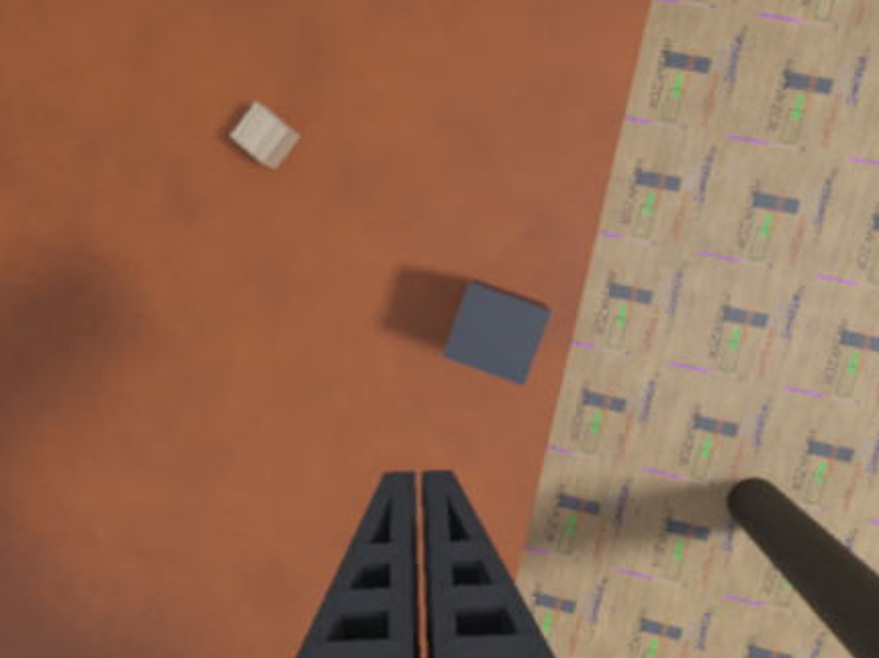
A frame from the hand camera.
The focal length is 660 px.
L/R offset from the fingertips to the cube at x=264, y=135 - Left by 0.085 meters
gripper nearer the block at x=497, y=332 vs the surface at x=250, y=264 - The block at x=497, y=332
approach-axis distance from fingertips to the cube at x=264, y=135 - 0.295 meters
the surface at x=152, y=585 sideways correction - Left by 0.187 meters
